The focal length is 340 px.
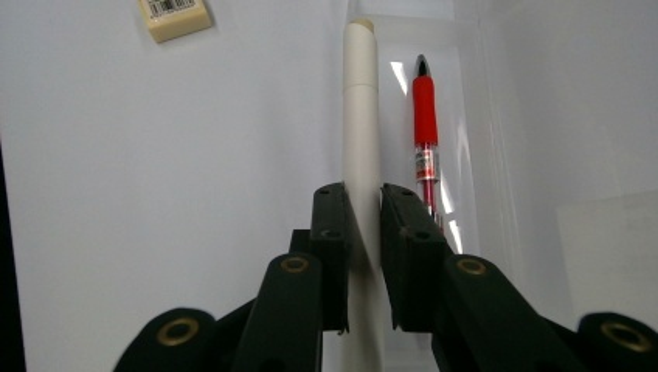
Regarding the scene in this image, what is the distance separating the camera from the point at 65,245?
0.16 meters

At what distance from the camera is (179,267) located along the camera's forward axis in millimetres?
157

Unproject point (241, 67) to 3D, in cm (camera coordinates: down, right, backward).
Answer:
(-6.6, -4.8, -18.7)

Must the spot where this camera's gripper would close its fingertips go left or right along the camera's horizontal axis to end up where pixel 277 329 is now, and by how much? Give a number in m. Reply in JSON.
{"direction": "left", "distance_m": 0.017}

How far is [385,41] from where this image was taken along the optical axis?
0.20 meters

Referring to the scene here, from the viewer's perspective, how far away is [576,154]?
18.8 cm

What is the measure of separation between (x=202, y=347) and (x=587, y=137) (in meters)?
0.23

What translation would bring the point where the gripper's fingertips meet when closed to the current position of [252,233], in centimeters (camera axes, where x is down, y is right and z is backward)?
(1.7, -4.6, -5.1)

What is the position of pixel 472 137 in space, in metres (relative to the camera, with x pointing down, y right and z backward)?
(-0.027, 0.080, -0.186)

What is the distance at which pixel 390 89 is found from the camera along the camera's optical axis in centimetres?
19.0

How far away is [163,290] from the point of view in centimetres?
15.4

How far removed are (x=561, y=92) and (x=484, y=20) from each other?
0.206ft

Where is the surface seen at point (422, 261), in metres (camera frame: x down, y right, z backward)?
(0.015, 0.019, -0.068)

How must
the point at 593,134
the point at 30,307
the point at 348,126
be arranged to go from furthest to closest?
the point at 593,134, the point at 30,307, the point at 348,126

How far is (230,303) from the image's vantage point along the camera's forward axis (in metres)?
0.15

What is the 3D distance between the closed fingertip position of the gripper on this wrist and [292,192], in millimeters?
64

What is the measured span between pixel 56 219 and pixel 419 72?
0.20 metres

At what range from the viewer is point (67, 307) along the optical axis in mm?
150

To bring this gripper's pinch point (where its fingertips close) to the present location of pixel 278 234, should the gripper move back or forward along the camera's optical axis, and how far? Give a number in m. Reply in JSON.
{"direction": "forward", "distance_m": 0.052}

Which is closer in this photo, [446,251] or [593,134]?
[446,251]

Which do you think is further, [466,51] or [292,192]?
[466,51]

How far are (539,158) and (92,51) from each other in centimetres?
25.2

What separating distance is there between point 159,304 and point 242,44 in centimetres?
14.3

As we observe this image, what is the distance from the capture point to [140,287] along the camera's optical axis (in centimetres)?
15.4

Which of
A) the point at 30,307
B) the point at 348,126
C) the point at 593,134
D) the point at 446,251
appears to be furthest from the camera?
the point at 593,134

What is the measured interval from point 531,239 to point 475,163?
0.158 feet

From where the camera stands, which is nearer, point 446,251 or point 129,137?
point 446,251
